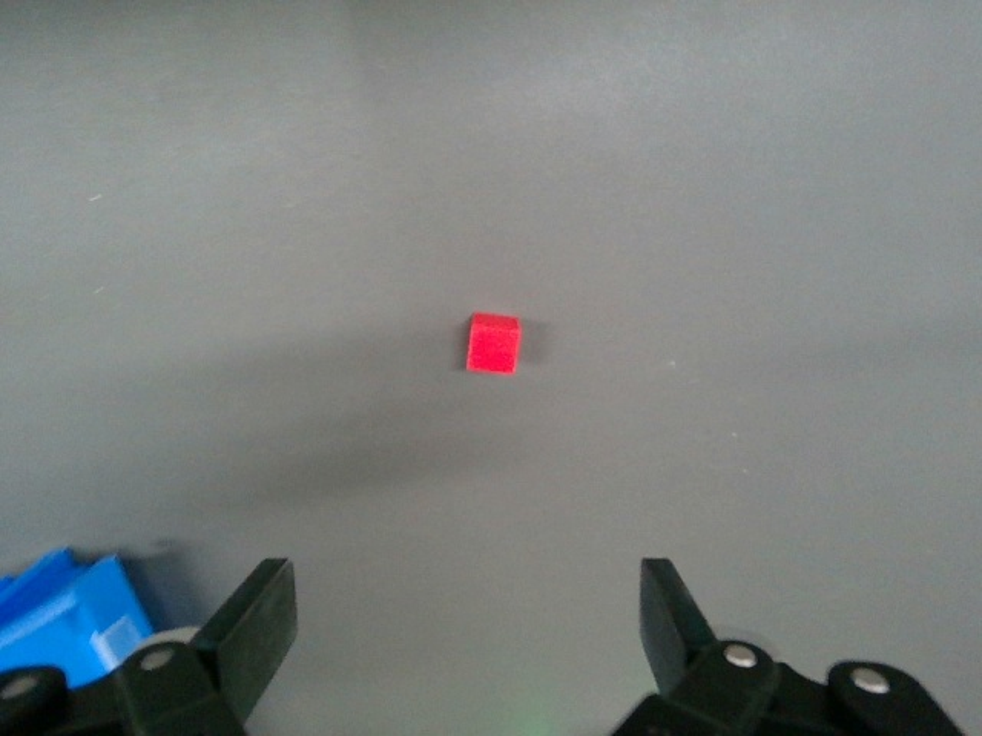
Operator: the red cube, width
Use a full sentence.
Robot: Side to side, the width of the red cube is about 3.7cm.
